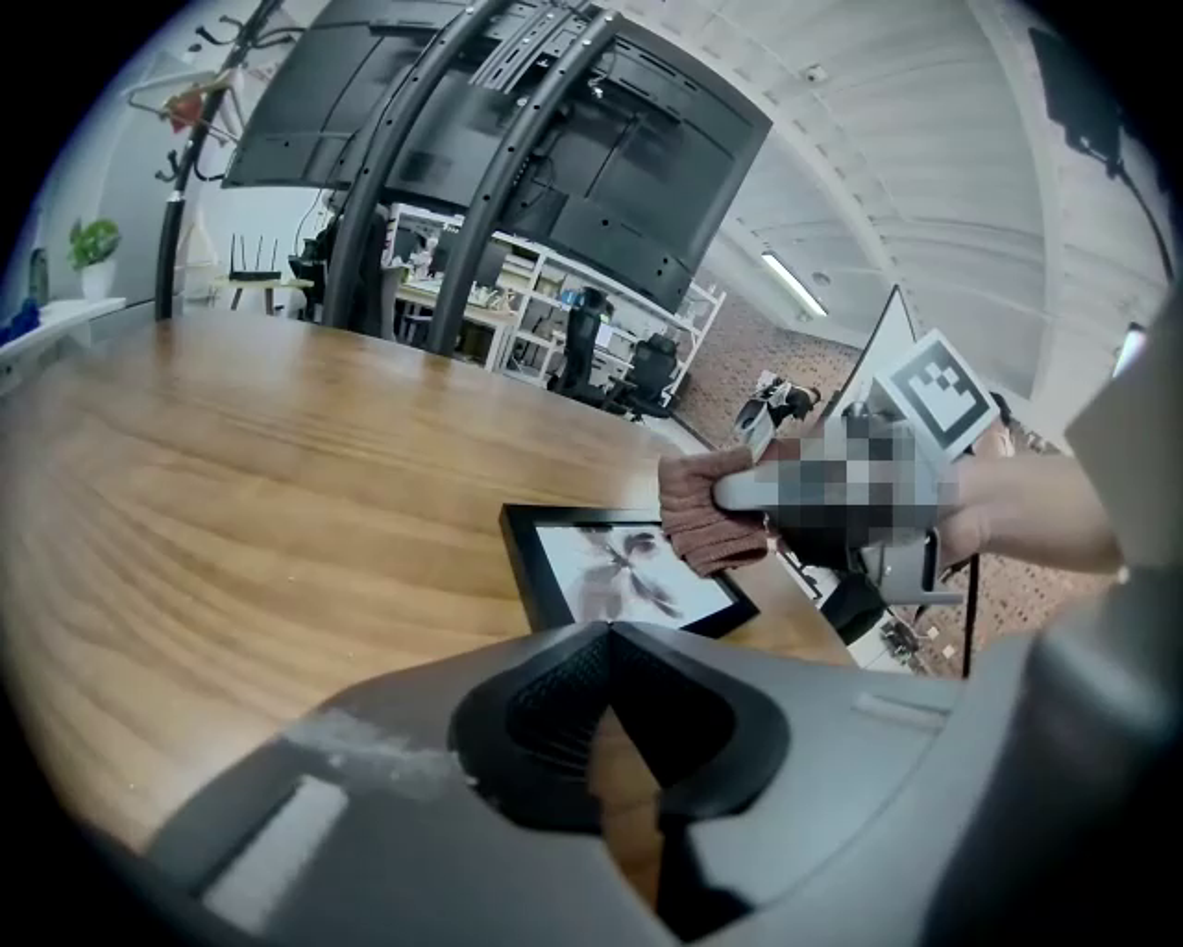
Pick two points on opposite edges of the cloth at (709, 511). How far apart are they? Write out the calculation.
Actual size ≈ 8.5 cm
Opposite edges: (698, 456), (722, 570)
Size in the image = √((722 − 698)² + (570 − 456)²) = 116 px
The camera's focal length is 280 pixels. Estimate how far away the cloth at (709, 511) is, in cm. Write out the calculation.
Depth = focal length × actual size / size in the image = 280 × 8.5 / 116 = 20.5 cm
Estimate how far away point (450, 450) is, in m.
0.202
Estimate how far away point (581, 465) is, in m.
0.275
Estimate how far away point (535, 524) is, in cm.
15.8
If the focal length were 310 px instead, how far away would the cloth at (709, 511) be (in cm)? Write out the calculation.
Depth = focal length × actual size / size in the image = 310 × 8.5 / 116 = 22.7 cm
